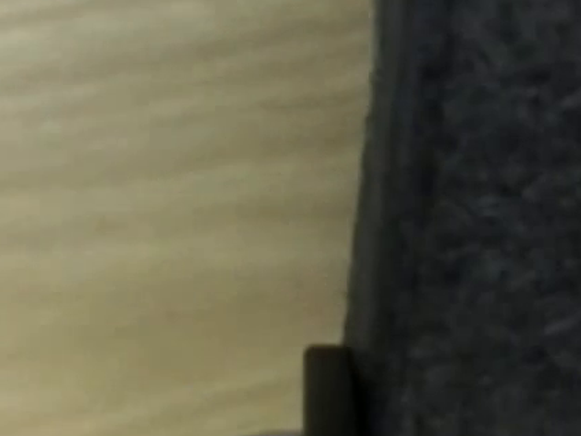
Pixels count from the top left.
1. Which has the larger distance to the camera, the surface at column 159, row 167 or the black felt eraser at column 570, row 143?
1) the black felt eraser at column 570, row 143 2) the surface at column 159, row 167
2
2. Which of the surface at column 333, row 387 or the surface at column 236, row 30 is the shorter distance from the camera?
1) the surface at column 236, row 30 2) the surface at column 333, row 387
2
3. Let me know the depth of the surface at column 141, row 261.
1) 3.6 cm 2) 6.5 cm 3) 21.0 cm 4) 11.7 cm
3
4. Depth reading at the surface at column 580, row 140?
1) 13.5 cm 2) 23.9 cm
1
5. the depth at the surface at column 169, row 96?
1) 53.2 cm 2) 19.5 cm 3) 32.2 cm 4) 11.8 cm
2
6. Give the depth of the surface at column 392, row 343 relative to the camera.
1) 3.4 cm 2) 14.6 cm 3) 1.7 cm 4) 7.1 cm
2
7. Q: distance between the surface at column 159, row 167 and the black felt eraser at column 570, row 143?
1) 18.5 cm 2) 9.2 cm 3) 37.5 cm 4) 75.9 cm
2
